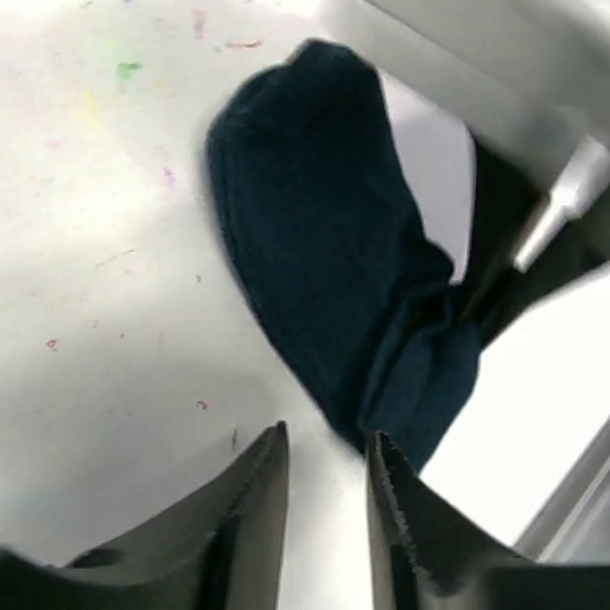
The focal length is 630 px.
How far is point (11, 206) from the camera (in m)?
0.149
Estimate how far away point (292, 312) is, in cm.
19.2
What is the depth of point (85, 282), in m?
0.159
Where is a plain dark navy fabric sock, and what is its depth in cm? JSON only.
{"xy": [344, 281], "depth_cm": 20.3}
